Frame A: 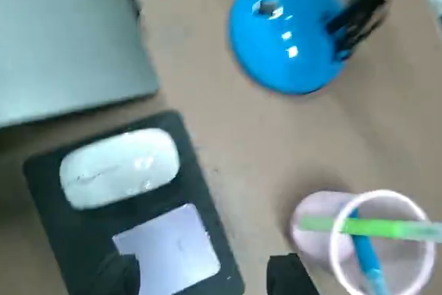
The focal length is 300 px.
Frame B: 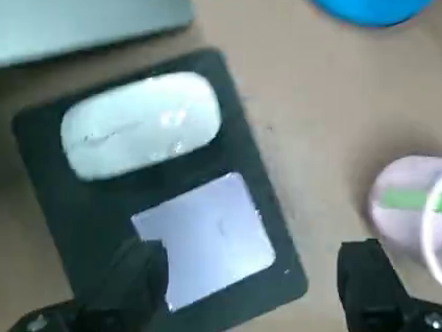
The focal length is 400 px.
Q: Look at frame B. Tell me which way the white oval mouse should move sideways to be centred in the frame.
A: right
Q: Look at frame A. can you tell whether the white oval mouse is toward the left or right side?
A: left
